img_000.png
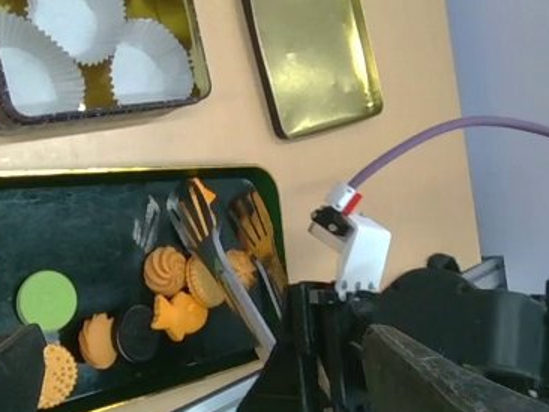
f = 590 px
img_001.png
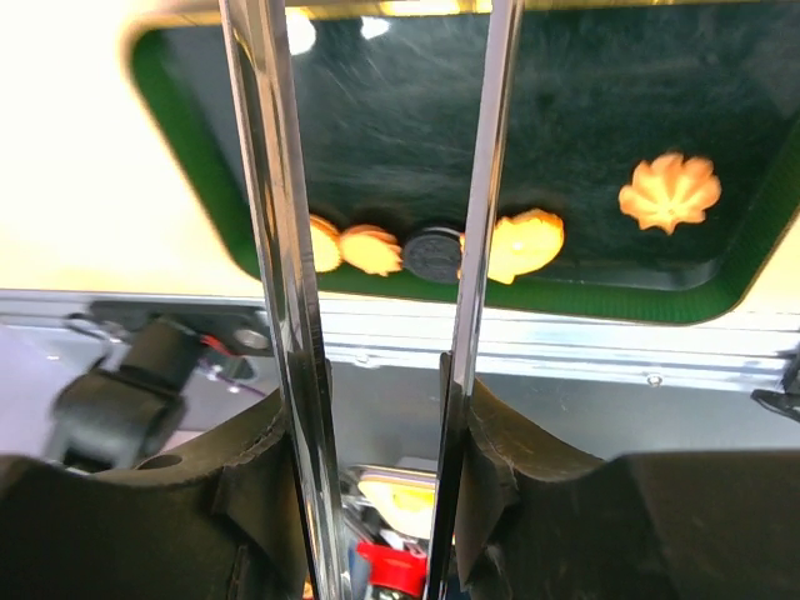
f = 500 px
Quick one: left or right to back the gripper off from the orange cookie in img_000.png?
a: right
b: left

a: right

